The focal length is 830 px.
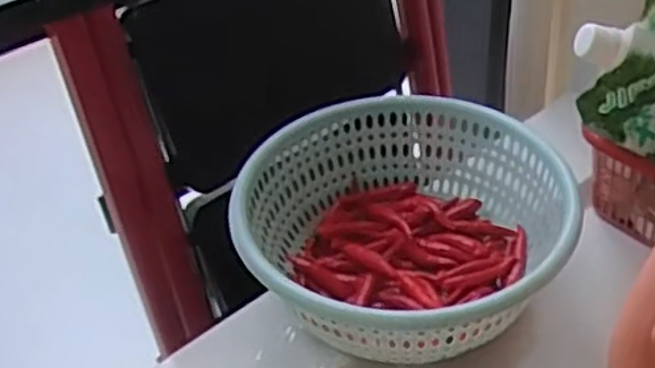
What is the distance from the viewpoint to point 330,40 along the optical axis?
2.865 feet

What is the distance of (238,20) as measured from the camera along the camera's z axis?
0.784m

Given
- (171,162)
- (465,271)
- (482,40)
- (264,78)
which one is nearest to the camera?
(465,271)

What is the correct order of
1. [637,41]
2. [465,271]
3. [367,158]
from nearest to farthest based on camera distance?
[637,41]
[465,271]
[367,158]

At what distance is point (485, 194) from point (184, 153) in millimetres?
286

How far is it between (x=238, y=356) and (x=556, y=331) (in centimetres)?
25.3

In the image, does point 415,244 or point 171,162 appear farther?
point 171,162

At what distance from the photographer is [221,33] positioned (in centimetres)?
77.2

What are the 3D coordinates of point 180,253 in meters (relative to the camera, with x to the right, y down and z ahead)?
(-0.137, 0.066, 0.787)

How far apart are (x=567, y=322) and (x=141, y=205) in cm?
38.3

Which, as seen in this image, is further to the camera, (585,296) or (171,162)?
(171,162)

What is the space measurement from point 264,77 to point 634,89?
39.4 centimetres

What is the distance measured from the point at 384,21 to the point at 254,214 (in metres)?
0.374

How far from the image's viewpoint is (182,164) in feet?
2.509

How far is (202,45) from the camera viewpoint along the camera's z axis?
757 mm

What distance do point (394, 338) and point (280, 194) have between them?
16.5 centimetres

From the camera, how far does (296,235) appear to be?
2.076 ft

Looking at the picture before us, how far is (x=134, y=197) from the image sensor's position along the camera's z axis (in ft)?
2.446

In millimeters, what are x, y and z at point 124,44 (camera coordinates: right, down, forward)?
(-158, -110, 671)

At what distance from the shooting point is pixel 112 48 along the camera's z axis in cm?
66.5

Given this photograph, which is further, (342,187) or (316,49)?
(316,49)

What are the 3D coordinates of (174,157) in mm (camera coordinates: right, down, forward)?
(-136, -23, 756)

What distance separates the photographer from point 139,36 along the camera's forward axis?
695 millimetres
